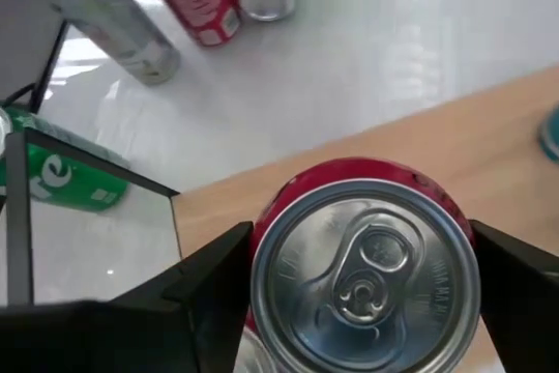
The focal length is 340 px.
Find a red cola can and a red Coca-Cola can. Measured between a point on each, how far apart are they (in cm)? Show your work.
Red cola can: at (366, 289), depth ≈ 7.9 cm
Red Coca-Cola can: at (210, 20), depth ≈ 34.6 cm
Gap in the image plane ≈ 23.6 cm
Depth gap = 34.6 - 7.9 = 26.7 cm
Straight-line distance = √(gap in the image plane² + depth gap²) = √(23.6² + 26.7²) = 35.6 cm
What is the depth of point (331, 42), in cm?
36.9
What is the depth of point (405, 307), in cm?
7.9
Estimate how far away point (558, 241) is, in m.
0.244
